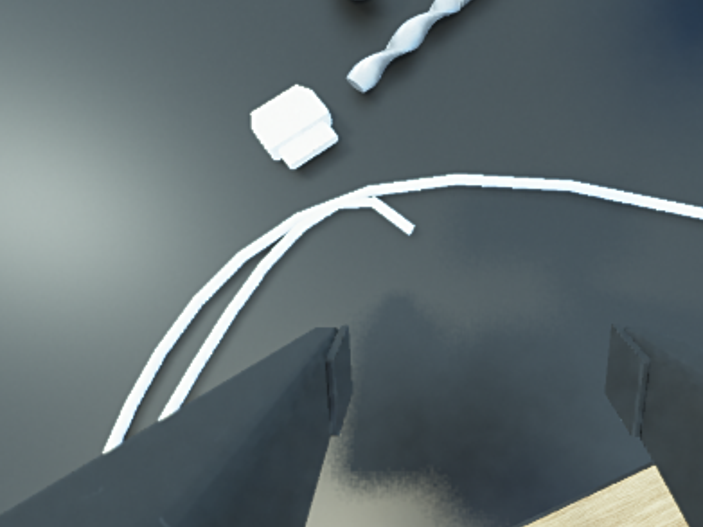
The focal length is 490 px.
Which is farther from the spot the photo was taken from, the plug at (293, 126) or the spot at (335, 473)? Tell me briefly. The plug at (293, 126).
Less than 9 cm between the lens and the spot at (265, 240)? No
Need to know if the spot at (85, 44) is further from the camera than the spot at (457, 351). Yes
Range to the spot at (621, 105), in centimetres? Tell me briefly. Around 18.7 cm.
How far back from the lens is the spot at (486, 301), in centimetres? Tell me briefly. It's 17.4 cm away.
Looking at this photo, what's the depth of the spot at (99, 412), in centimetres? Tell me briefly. 18.3 cm from the camera.
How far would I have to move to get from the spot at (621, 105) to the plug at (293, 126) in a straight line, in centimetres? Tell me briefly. Close to 13.3 cm.
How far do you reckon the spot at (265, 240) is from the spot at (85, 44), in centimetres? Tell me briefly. Approximately 12.4 cm.
